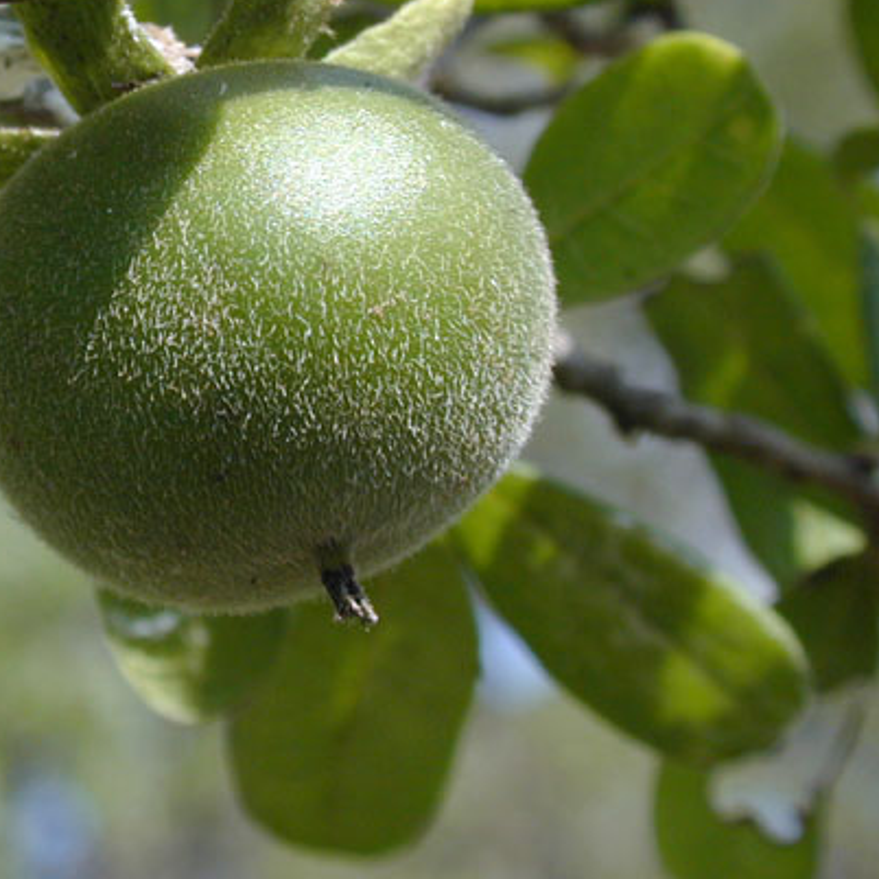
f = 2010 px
which farther the green fruit @ 254,333 vs the green leaf @ 633,622:
green leaf
est. distance the green fruit @ 254,333 to the green leaf @ 633,622 (m):
0.036
estimated width of the green leaf @ 633,622 (m):
0.008
